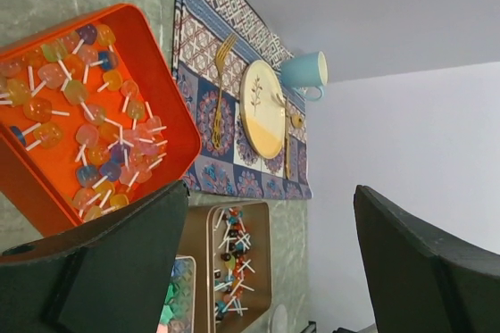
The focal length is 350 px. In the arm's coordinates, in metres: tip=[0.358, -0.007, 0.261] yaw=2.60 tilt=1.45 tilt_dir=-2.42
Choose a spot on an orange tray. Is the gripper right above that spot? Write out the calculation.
Orange tray: pixel (38, 180)
Going straight down, the gripper lands: left of the image
Gap right in the image ≈ 0.023 m
Gap up in the image ≈ 0.029 m
Image right, in the arm's axes = (cos(yaw), sin(yaw)) = (cos(2.60), sin(2.60)) = (-0.857, 0.516)
Image up, in the arm's axes = (-sin(yaw), cos(yaw)) = (-0.516, -0.857)
Move = gap right × image right + gap up × image up = 0.023 × (-0.857, 0.516) + 0.029 × (-0.516, -0.857) = (-0.035, -0.013) m
Target = tip + move = (0.358, -0.007) + (-0.035, -0.013) = (0.323, -0.020) m
Length of the move = √((-0.035)² + (-0.013)²) = 0.037 m
Lined up (within 0.02 m)? 0.037 ≥ 0.02, so no
